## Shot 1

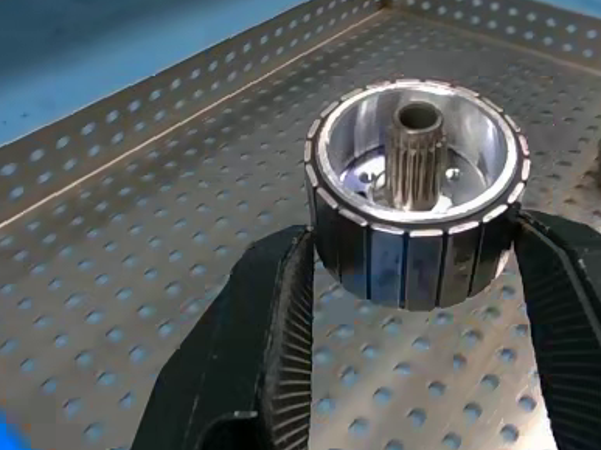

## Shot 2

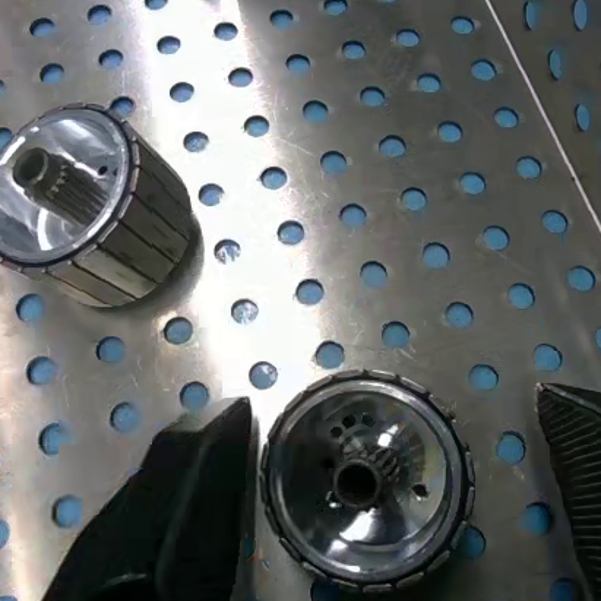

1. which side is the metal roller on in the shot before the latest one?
right
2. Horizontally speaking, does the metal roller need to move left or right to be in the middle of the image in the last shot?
right
